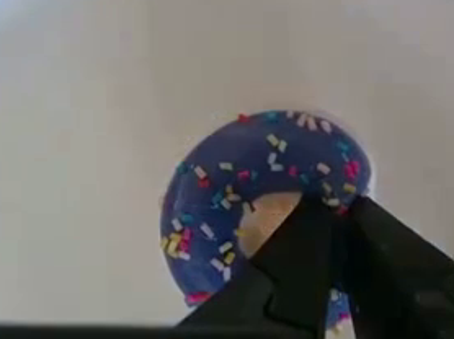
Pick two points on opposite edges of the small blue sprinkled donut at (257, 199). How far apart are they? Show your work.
Real size: about 4.5 cm
Edges: (162, 246), (343, 131)
Size in pixels = sqrt((343 - 162)^2 + (246 - 131)^2) = 214 px
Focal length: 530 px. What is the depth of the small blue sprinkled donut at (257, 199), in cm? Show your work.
Depth = focal length * real size / size in pixels = 530 * 4.5 / 214 = 11.1 cm
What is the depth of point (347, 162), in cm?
11.1
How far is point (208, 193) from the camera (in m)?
0.109
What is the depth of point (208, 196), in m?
0.109
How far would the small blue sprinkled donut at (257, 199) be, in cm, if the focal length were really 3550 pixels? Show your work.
Depth = focal length * real size / size in pixels = 3550 * 4.5 / 214 = 74.6 cm
